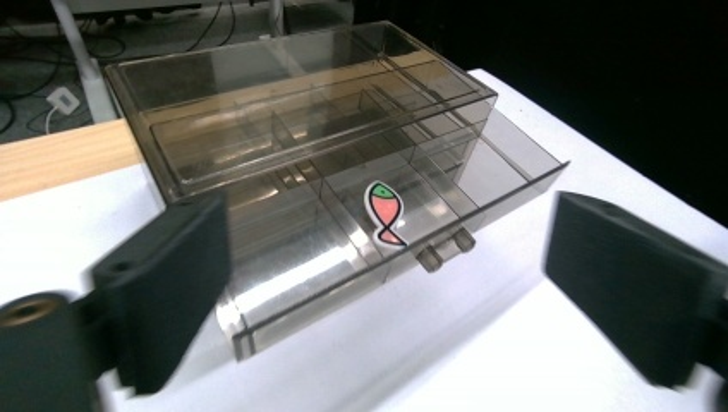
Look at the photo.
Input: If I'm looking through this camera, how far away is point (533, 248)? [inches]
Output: Its depth is about 12.7 inches.
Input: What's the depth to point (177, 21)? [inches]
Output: 70.8 inches or so.
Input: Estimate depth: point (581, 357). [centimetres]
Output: Around 26.1 centimetres.
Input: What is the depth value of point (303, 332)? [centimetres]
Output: Estimated at 24.2 centimetres.
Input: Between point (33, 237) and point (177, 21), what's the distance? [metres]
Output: About 1.921 metres apart.
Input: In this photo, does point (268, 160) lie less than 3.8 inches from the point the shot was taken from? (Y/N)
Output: N
